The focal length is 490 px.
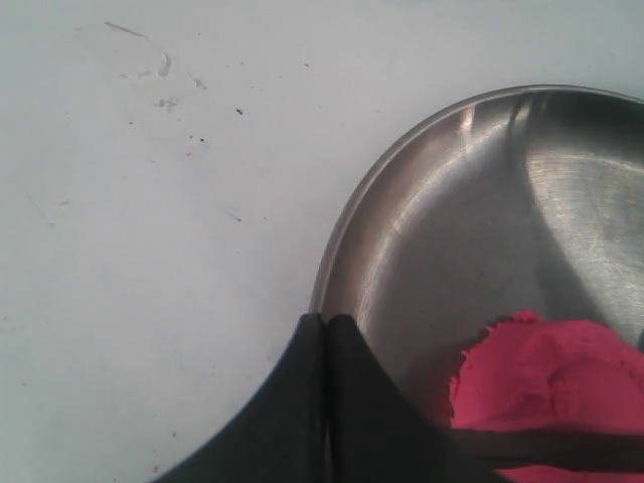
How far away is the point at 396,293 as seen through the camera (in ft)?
0.55

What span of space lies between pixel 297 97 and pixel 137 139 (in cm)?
6.5

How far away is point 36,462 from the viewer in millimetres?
128

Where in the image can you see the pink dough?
[548,372]

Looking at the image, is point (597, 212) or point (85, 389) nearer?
point (85, 389)

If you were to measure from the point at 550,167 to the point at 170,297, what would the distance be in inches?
6.19

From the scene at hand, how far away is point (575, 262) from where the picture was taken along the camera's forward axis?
19.0 centimetres

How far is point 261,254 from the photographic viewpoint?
0.17 metres

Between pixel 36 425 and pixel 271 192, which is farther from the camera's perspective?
pixel 271 192

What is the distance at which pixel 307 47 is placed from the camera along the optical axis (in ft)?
0.70

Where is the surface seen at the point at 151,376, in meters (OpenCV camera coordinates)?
(-0.049, 0.045, 0.143)

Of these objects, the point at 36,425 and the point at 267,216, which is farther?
the point at 267,216

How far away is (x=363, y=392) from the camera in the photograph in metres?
0.08

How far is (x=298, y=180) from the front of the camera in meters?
0.18

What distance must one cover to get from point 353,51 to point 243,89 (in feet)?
0.18

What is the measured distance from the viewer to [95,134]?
174mm

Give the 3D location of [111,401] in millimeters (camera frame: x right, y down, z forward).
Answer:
(-58, 51, 138)

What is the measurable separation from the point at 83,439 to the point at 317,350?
8.0 centimetres
